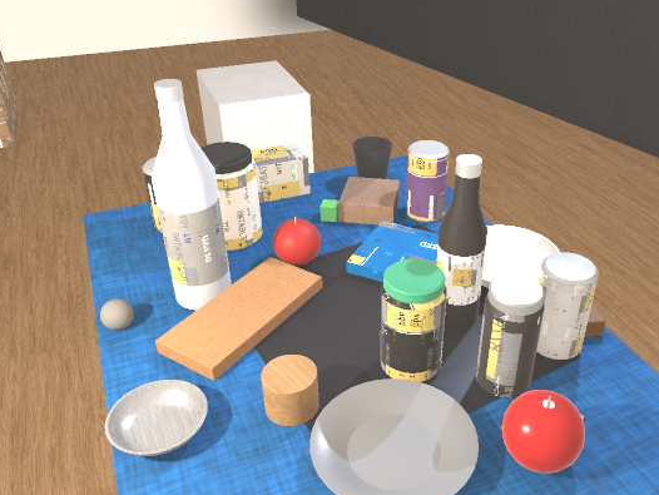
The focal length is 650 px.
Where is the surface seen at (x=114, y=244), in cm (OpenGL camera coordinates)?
(-32.8, 0.4, -104.5)

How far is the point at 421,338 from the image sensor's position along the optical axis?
2.365 feet

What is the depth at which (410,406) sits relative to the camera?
0.723 m

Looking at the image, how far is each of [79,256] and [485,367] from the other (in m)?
2.247

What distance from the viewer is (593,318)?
80.8 cm

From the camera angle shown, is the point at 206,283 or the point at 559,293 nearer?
the point at 559,293

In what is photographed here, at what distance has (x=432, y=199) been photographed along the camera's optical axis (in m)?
1.043

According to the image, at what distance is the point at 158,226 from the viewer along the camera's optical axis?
106.0 centimetres

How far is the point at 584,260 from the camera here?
2.461ft

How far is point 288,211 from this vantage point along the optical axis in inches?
43.92

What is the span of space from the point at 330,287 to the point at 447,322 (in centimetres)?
18.2

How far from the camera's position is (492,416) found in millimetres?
716

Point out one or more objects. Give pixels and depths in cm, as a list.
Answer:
- bowl [155, 417]: 73.8 cm
- can [565, 303]: 73.2 cm
- box [238, 317]: 85.0 cm

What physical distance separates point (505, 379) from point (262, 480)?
0.923 ft

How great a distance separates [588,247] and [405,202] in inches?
67.63

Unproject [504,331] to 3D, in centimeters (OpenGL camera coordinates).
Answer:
(18.7, -9.0, -68.0)
